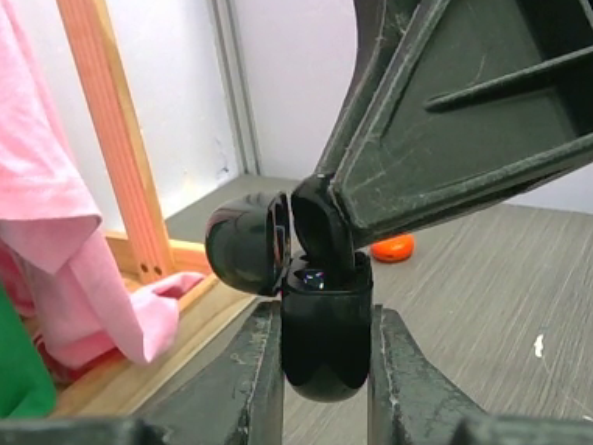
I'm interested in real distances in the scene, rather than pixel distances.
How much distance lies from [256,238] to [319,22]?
79.9 centimetres

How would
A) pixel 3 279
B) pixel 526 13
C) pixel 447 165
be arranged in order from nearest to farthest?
pixel 447 165, pixel 526 13, pixel 3 279

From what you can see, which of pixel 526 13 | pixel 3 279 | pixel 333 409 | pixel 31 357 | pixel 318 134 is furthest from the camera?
pixel 318 134

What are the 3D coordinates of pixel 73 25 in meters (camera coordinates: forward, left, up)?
(0.573, 0.201, 0.178)

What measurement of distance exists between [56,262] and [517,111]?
299 mm

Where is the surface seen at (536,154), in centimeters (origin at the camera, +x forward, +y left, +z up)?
(14.9, -6.0, 1.7)

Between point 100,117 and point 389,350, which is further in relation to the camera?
point 100,117

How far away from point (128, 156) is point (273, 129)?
42.2 centimetres

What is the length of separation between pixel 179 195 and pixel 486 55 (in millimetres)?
818

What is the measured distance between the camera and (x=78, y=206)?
1.060 feet

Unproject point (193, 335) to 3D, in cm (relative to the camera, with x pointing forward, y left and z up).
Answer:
(56.8, 9.4, -10.5)

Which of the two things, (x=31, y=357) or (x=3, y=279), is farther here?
(x=3, y=279)

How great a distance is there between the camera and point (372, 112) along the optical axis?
0.462 ft

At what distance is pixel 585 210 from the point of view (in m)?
0.760

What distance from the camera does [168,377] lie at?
543 mm

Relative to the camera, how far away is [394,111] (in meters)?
0.140

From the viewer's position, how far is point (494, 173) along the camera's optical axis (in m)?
0.143

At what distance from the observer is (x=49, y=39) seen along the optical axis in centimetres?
74.6

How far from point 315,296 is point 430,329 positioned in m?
0.454

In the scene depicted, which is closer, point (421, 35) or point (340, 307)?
point (340, 307)

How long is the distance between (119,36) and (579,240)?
24.81 inches

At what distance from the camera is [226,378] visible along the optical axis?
0.096 meters

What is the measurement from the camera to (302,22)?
0.891 m
